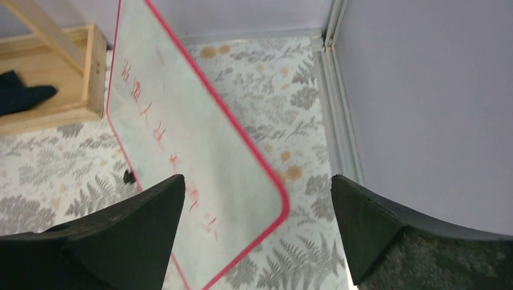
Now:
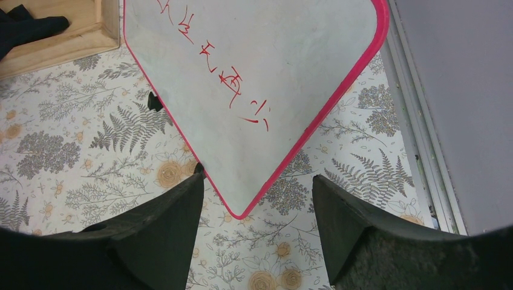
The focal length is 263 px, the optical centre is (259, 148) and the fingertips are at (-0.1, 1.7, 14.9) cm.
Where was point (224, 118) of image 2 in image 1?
[186, 218]
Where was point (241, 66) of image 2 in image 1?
[197, 182]
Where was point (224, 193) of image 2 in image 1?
[184, 272]
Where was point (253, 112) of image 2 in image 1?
[208, 221]
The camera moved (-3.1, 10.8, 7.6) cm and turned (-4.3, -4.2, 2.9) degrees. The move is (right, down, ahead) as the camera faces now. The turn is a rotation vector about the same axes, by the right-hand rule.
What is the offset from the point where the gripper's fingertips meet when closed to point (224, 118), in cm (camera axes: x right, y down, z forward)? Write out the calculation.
Match in image 1: (186, 218)
Lens distortion: small
With the camera's turn undone = (186, 218) rotated by (4.3, 4.2, -2.9) degrees = (210, 199)
Disparity in y = 199 - 118 = 81 px
Pixels from centre = 199 - 148 = 51 px
Depth = (focal length * move down - pixels from centre * move ahead) / disparity = (263 * 10.8 - 51 * 7.6) / 81 = (2840.4 - 387.6) / 81 = 2452.8 / 81 = 30.3 cm
Right of the camera = (x - centre x) * depth / focal length = (224 - 259) * 30.3 / 263 = -4.0 cm
Down from the camera = (y - centre y) * depth / focal length = (118 - 148) * 30.3 / 263 = -3.5 cm
From the fingertips = (right, down, depth) - fingertips = (-4.0, -3.5, 30.3) - (-0.1, 1.7, 14.9) = (-3.9, -5.2, 15.4) cm
Would the fingertips close on that exact spot? no
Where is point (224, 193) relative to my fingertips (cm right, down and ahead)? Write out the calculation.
Match in image 1: (184, 272)
Lens distortion: small
With the camera's turn undone = (184, 272) rotated by (4.3, 4.2, -2.9) degrees = (212, 250)
Disparity in y = 250 - 193 = 57 px
Pixels from centre = 250 - 148 = 102 px
Depth = (focal length * move down - pixels from centre * move ahead) / disparity = (263 * 10.8 - 102 * 7.6) / 57 = (2840.4 - 775.2) / 57 = 2065.2 / 57 = 36.2 cm
Right of the camera = (x - centre x) * depth / focal length = (224 - 259) * 36.2 / 263 = -4.8 cm
Down from the camera = (y - centre y) * depth / focal length = (193 - 148) * 36.2 / 263 = 6.2 cm
From the fingertips = (right, down, depth) - fingertips = (-4.8, 6.2, 36.2) - (-0.1, 1.7, 14.9) = (-4.7, 4.5, 21.3) cm
Would the fingertips close on that exact spot? no
